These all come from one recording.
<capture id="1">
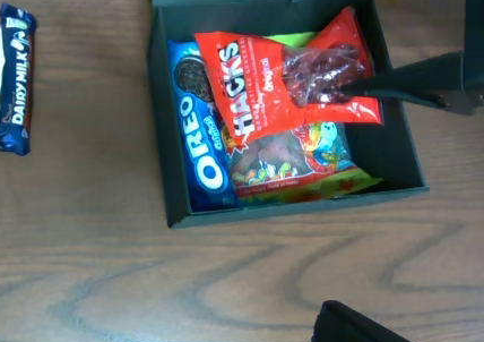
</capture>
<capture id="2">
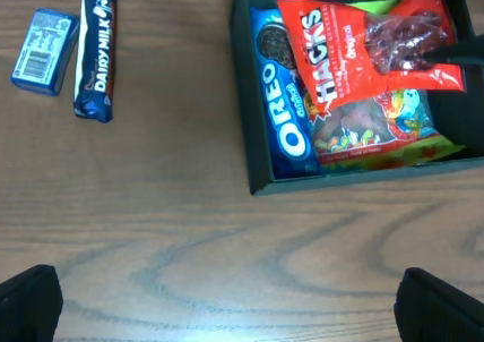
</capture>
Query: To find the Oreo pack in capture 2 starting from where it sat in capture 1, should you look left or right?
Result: Right.
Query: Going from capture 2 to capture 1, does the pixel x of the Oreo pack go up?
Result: No.
